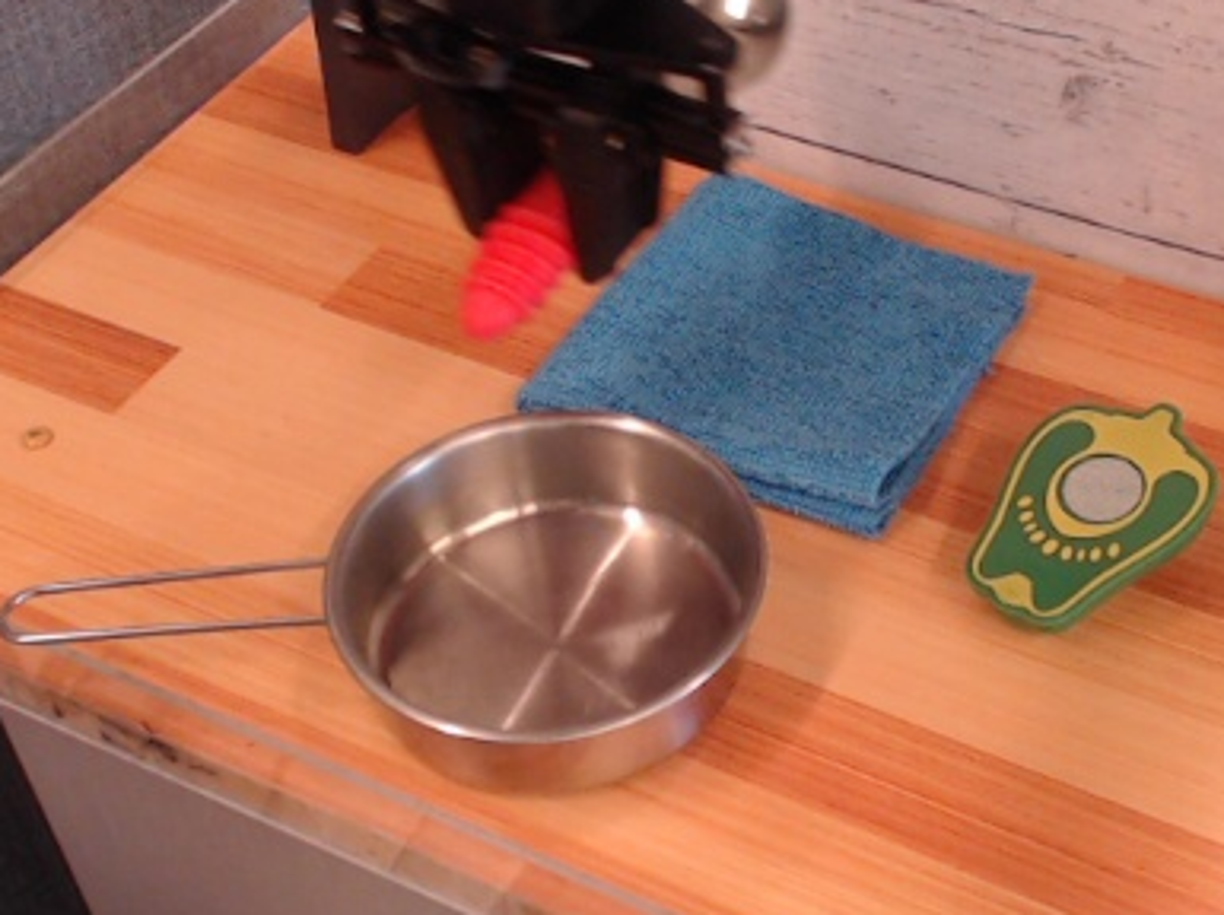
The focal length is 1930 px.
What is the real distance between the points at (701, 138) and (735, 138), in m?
0.009
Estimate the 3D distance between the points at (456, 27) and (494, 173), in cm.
3.9
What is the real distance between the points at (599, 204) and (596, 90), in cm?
2.6
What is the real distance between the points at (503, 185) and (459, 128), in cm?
2.7
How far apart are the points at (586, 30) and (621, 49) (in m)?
0.011
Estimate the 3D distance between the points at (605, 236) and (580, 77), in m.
0.036
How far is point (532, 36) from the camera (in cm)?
40.4
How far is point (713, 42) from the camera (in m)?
0.398
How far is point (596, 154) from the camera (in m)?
0.415
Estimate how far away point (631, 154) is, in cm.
42.4
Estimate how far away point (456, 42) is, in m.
0.430
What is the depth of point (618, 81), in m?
0.410
